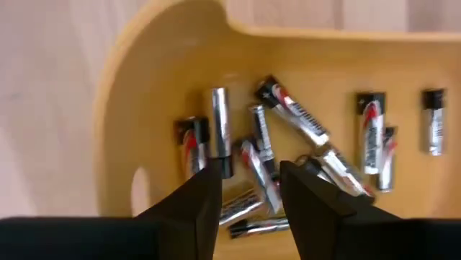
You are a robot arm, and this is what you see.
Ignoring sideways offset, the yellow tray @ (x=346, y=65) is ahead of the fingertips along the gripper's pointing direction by 4.9 cm.
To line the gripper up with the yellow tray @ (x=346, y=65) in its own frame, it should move 5.9 cm to the right and 4.5 cm up.
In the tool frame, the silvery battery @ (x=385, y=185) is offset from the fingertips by 8.8 cm to the right, 2.8 cm down and 3.3 cm forward.
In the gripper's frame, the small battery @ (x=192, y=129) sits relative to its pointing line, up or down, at 1.4 cm up.
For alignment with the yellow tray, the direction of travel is right.
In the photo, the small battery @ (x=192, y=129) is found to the left of the gripper.
